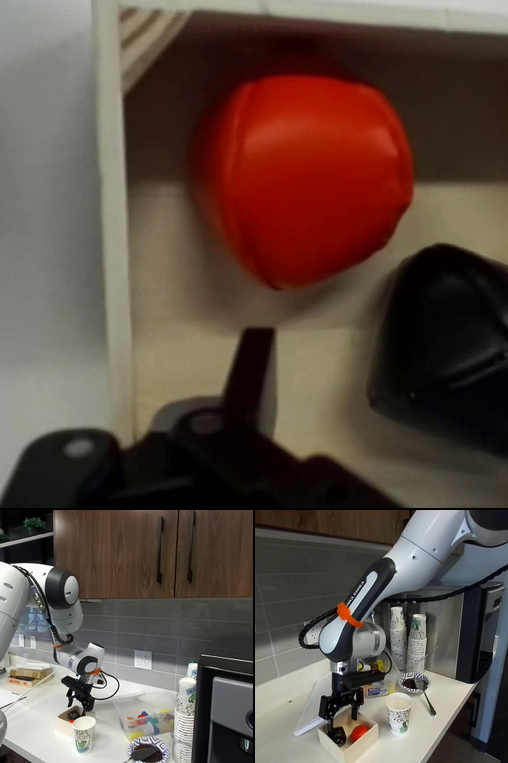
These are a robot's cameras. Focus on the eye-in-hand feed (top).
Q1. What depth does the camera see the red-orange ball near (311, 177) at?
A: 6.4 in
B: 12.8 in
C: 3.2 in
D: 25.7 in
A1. A

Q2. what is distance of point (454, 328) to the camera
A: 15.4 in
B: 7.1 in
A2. B

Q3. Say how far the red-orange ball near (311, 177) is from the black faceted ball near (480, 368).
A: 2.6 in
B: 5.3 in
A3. A

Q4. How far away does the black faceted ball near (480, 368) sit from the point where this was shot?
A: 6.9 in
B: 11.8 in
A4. A

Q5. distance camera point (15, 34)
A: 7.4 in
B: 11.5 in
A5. A

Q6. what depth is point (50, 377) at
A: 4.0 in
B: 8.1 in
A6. B

